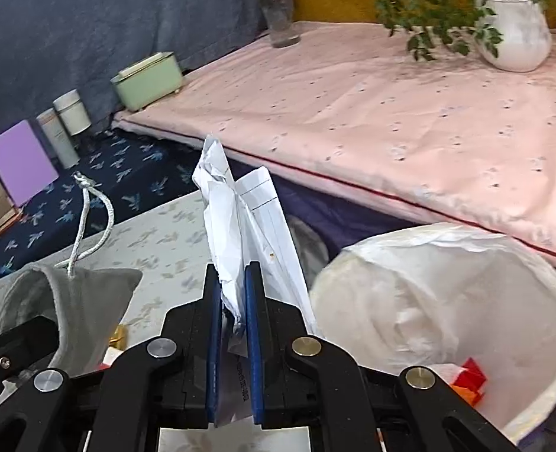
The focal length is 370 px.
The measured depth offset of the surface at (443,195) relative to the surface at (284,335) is 0.271 m.
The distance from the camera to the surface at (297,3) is 1.105 m.
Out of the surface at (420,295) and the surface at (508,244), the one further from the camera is the surface at (420,295).
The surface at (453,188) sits 0.364 m from the camera.
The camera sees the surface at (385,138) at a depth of 0.479 m.
